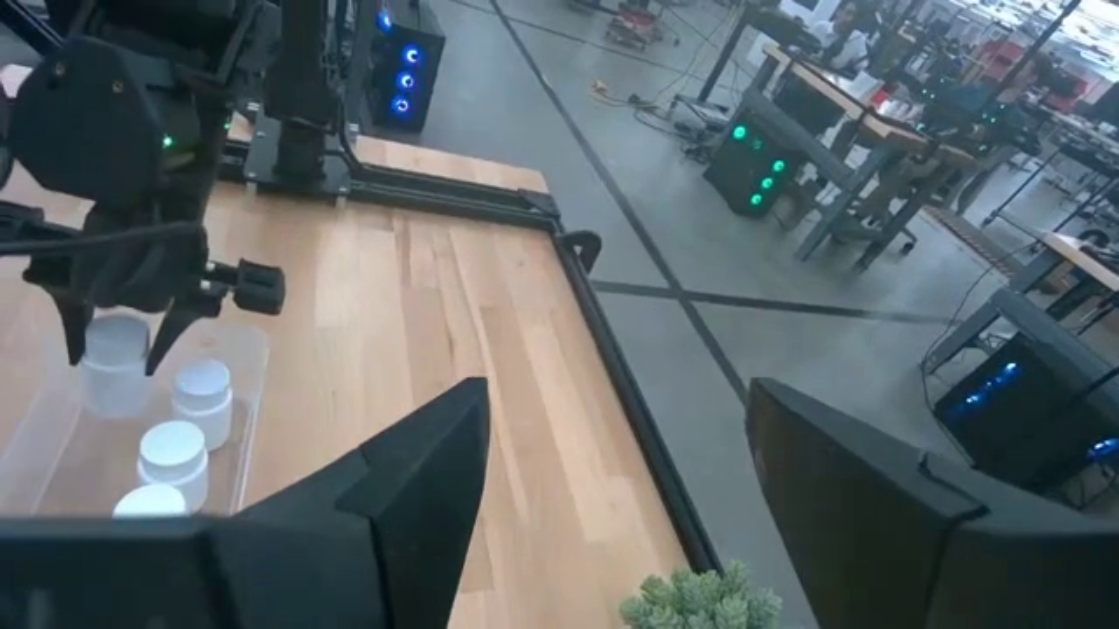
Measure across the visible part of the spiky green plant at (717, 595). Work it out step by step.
Actual span ≈ 9.5 cm
Edges: (639, 595), (775, 595)
Span in the image = 775 - 639 = 136 px
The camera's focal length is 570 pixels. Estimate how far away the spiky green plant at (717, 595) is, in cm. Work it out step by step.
Depth = focal length × actual span / span in the image = 570 × 9.5 / 136 = 39.8 cm
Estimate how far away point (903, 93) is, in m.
3.312
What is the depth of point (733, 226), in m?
3.575
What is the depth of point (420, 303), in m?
0.680
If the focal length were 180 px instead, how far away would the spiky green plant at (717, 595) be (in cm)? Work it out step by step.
Depth = focal length × actual span / span in the image = 180 × 9.5 / 136 = 12.6 cm
